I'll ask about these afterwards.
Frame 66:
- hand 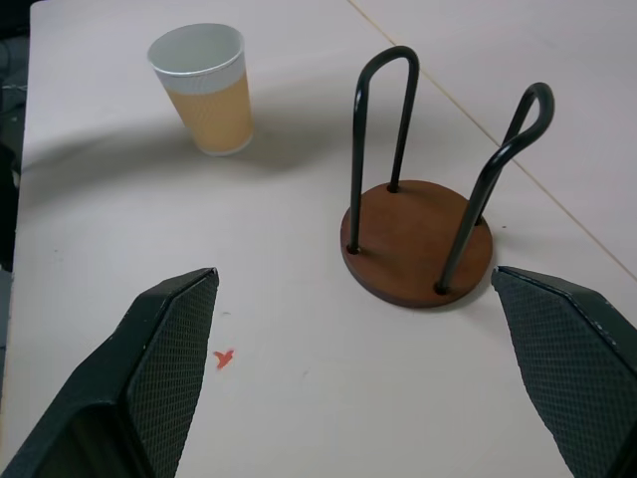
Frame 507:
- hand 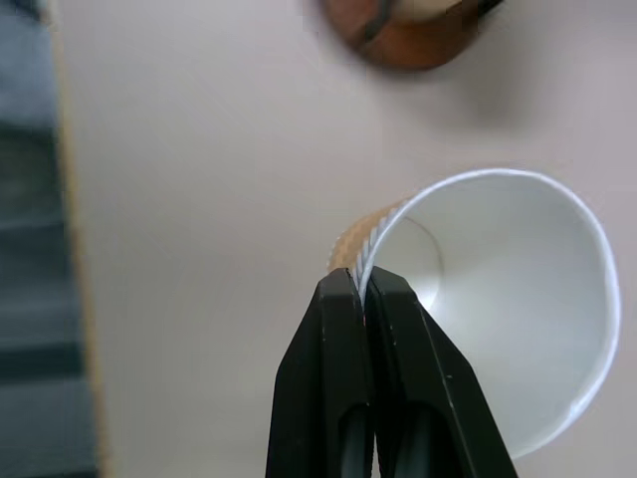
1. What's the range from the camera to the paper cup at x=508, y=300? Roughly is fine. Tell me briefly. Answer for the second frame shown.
Estimated at 12 centimetres.
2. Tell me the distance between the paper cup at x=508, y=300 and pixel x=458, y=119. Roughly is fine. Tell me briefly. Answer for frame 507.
Somewhere around 14 centimetres.
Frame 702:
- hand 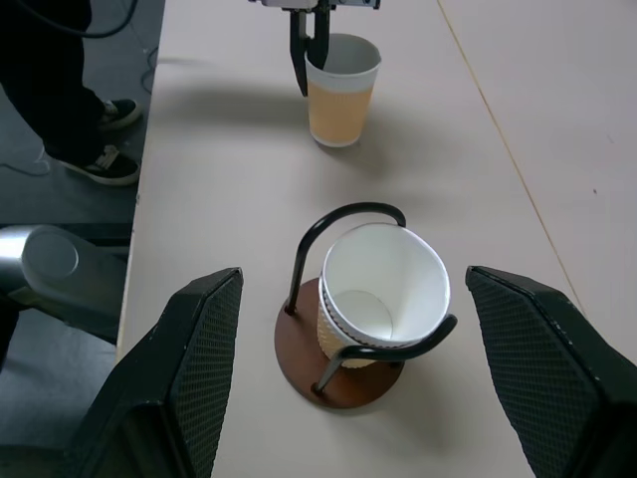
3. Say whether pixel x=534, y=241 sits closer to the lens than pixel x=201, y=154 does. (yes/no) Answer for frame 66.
Yes.
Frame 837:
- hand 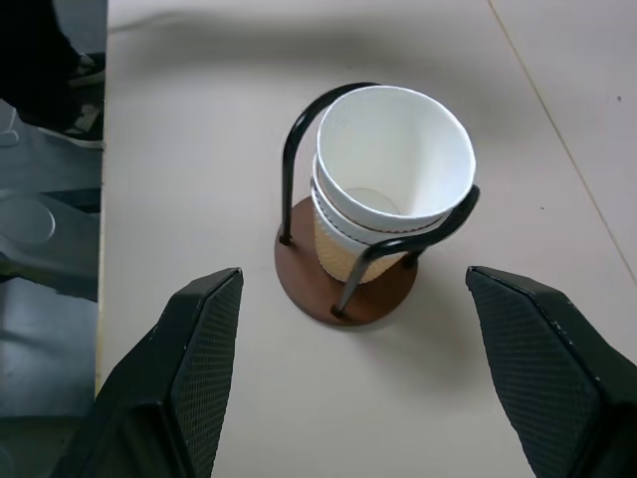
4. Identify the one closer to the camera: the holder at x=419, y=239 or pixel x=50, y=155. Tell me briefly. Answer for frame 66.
Pretty sure it's the holder at x=419, y=239.
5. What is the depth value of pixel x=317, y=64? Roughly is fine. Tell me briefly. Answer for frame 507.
Looks like 21 centimetres.
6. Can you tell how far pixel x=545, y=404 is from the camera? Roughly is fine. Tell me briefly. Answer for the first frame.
Estimated at 8 centimetres.
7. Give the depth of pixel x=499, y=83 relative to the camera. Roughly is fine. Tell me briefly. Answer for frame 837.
About 39 centimetres.
